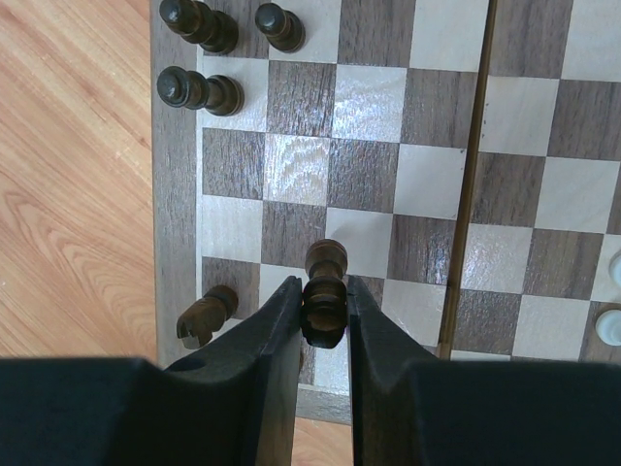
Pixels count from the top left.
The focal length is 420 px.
Q1. Is point (x=555, y=242) nearer the camera than point (x=245, y=286), or is it the reverse?
A1. point (x=555, y=242)

Q2. Compare point (x=200, y=350) with point (x=529, y=22): which one is closer to the camera?
A2. point (x=200, y=350)

Q3. What's the camera's distance to point (x=613, y=199) in inches?
A3. 6.5 inches

